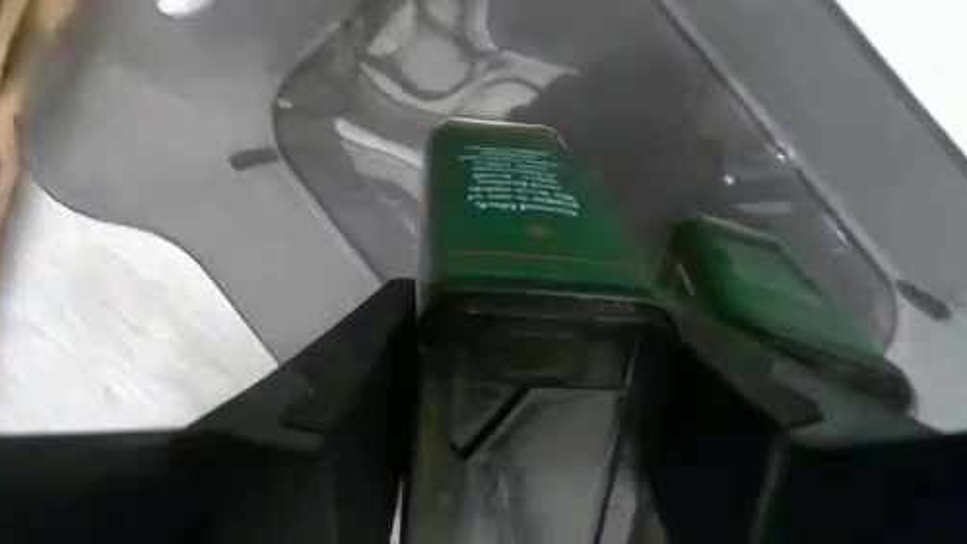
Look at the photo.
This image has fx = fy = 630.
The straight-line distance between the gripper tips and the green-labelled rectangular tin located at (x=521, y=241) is 2.2 centimetres.
